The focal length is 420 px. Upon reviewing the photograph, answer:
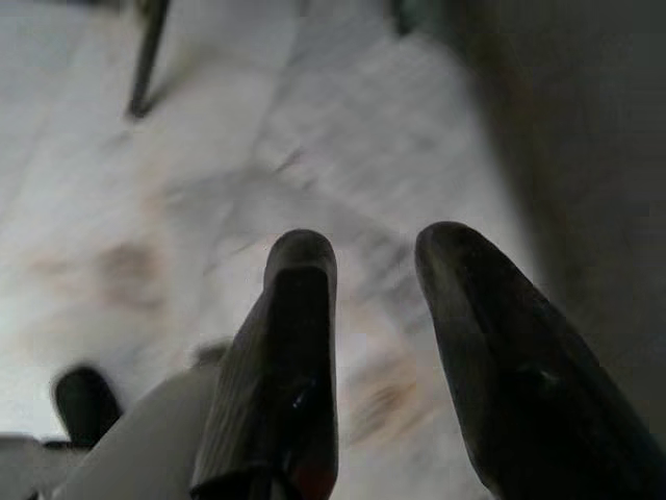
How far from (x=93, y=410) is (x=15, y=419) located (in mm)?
125

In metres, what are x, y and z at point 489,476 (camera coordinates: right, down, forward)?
(0.025, 0.038, 0.068)

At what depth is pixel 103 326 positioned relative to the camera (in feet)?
2.043

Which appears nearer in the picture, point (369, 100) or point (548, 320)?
point (548, 320)

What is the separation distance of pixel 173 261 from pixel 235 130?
0.721 ft

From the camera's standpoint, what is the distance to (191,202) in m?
0.634

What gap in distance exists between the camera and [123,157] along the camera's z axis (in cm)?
63.5

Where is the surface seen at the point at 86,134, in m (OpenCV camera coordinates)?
(-0.374, -0.164, 0.636)

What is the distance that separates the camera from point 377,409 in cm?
64.0

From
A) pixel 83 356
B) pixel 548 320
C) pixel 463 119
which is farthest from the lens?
pixel 463 119

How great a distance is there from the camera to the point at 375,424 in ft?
2.101

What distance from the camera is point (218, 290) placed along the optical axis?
2.061 feet

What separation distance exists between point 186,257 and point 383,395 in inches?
14.25

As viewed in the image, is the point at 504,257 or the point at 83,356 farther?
the point at 83,356

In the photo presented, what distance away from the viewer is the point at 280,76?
655mm

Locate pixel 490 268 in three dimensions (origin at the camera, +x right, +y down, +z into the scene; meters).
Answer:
(0.027, 0.004, 0.074)

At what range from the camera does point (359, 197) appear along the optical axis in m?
0.645

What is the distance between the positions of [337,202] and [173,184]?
0.250m

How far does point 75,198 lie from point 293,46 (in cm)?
40.8

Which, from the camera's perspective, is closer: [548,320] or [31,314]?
[548,320]

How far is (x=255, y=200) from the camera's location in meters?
0.638

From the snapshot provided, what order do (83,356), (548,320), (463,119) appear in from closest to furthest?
(548,320), (83,356), (463,119)

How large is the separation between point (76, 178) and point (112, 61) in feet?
0.612
